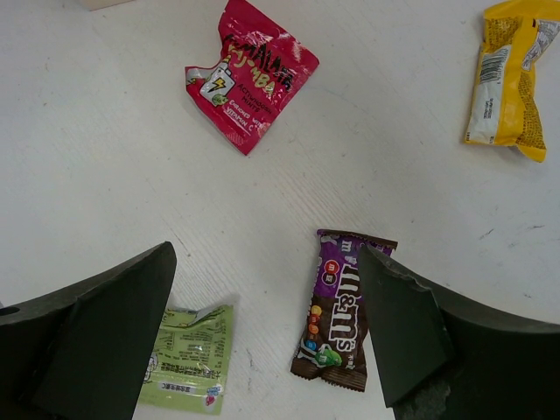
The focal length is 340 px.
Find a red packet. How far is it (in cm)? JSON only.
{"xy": [263, 67], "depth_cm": 28.9}
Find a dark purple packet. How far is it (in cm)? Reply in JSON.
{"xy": [329, 353], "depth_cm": 27.1}
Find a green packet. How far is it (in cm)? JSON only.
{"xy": [185, 376], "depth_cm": 28.5}
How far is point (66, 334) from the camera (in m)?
0.075
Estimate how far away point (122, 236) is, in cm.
29.4
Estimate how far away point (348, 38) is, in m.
0.299
